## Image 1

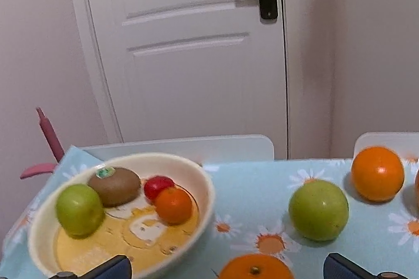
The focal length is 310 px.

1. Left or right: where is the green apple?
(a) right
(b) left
a
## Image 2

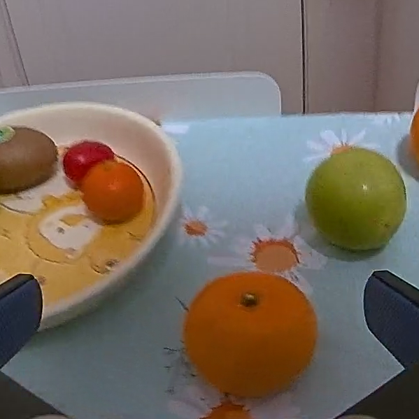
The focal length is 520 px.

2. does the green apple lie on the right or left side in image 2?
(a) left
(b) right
b
